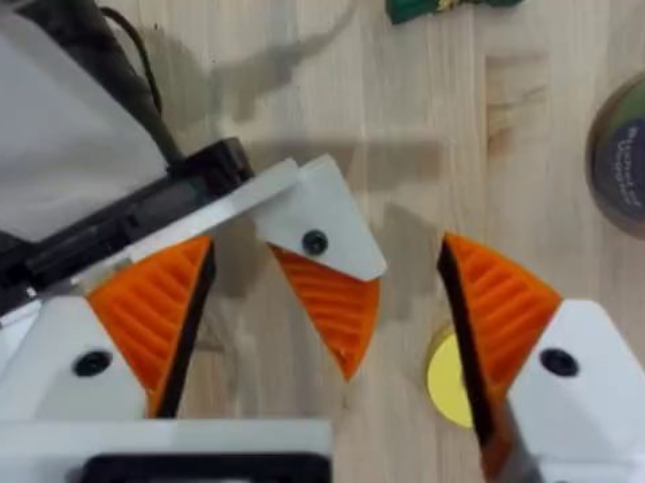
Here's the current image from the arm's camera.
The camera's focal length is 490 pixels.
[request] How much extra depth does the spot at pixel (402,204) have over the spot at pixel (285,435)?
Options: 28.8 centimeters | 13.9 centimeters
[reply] 28.8 centimeters
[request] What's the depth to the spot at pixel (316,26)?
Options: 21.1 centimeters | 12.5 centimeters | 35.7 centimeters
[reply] 35.7 centimeters
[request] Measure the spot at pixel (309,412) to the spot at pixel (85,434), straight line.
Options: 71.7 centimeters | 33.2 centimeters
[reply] 33.2 centimeters
